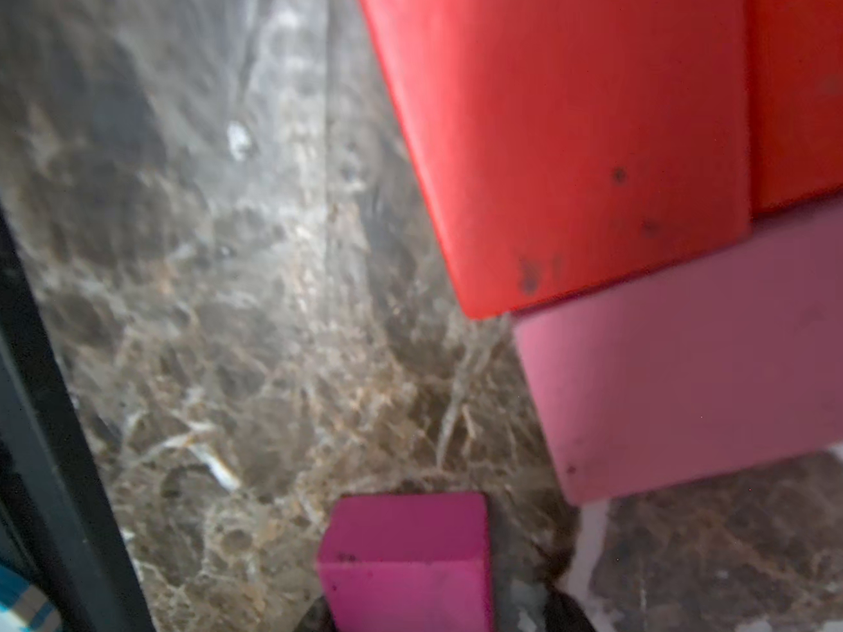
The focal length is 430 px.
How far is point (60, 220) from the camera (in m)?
0.063
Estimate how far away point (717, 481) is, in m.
0.076
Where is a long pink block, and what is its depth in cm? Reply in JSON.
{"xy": [403, 561], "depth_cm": 7.0}
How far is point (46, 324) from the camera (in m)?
0.072
